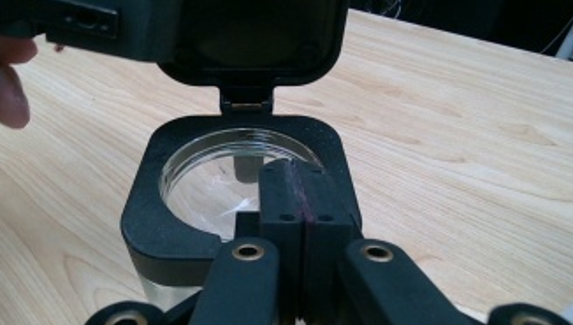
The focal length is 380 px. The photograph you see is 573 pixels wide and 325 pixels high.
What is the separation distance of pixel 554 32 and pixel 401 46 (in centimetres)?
146.0

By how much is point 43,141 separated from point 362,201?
237 millimetres

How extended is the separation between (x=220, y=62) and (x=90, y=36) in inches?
1.81

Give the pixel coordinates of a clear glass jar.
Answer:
(225, 194)

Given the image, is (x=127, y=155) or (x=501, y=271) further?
(x=127, y=155)

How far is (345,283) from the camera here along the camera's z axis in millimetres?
73

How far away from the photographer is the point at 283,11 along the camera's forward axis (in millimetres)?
136

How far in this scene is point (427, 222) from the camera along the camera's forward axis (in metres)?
0.229

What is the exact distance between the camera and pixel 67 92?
334 mm

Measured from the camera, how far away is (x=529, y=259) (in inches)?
8.32

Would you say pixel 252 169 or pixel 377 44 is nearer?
pixel 252 169

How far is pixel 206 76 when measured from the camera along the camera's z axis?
0.483 feet

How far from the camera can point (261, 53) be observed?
0.474 ft

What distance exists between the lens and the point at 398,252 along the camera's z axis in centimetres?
7.5

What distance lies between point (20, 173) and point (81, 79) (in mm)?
137

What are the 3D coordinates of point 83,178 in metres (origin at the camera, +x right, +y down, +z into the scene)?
(-0.135, 0.010, 0.245)

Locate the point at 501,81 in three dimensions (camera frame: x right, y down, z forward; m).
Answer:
(0.200, -0.075, 0.373)

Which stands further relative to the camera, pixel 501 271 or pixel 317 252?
pixel 501 271
